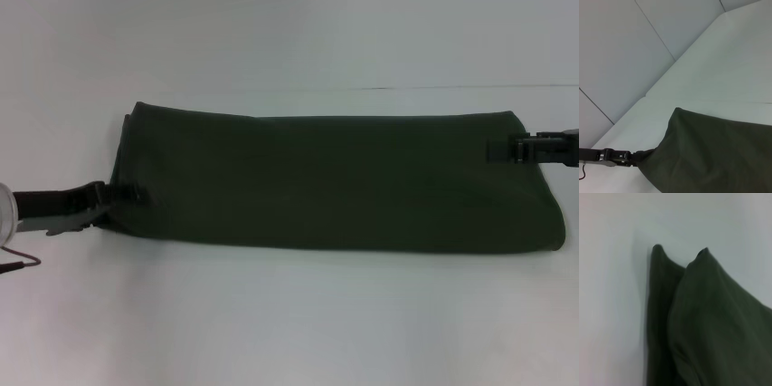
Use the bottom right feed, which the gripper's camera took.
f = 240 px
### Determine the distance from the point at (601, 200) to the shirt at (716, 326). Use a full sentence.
The straight-line distance between the point at (601, 200) and the shirt at (716, 326) is 19.1 cm.

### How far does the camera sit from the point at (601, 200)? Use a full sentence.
The distance from the camera to the point at (601, 200) is 28.1 cm.

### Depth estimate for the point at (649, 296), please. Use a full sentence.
In camera coordinates, the point at (649, 296) has a depth of 24.3 cm.

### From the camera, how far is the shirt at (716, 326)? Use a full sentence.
The shirt at (716, 326) appears at a camera distance of 24.2 cm.

